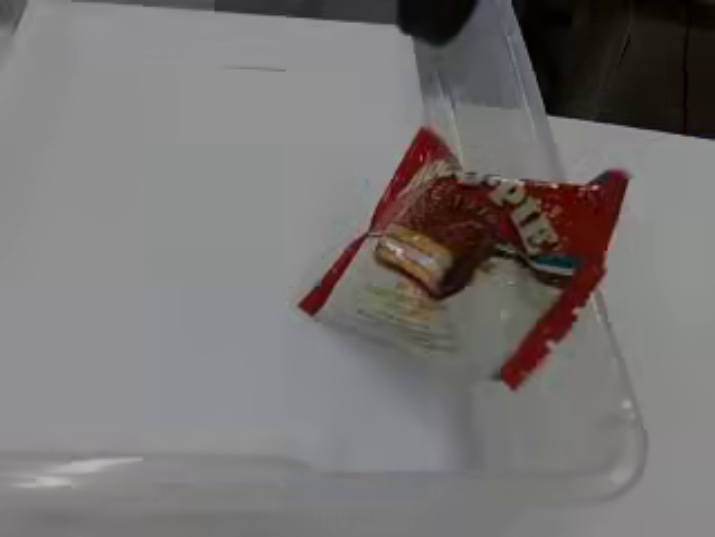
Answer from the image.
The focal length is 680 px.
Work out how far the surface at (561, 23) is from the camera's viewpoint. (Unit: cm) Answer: 175.3
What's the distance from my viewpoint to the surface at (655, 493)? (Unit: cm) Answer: 40.1
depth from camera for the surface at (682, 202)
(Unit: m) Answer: 0.548
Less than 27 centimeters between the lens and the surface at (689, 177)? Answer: nope
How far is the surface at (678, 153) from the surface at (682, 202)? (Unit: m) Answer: 0.059
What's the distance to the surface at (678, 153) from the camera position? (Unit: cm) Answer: 58.4
